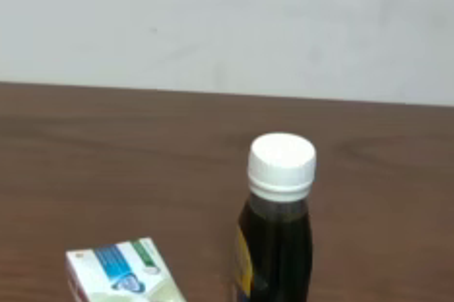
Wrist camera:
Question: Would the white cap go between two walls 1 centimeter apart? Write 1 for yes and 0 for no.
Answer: 0

